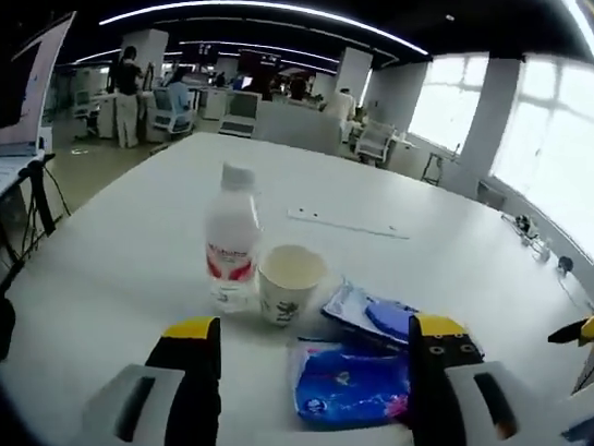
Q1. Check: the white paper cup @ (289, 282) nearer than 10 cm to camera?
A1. no

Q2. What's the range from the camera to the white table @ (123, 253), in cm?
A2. 27.8 cm

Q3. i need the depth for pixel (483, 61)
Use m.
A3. 1.835 m

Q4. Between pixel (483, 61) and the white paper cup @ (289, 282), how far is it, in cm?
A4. 393.4 cm

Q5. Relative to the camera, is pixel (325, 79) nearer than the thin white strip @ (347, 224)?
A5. no

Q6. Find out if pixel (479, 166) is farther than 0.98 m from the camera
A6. yes

